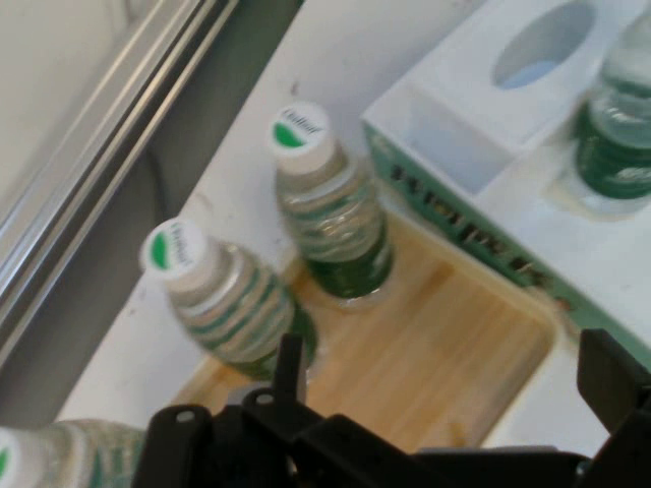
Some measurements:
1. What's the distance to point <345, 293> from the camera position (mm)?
411 mm
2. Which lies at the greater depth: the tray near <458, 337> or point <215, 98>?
point <215, 98>
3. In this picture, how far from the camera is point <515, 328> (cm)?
41.6 cm
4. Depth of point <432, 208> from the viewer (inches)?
17.4 in
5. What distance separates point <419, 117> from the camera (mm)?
452 mm
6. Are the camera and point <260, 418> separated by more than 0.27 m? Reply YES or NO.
NO
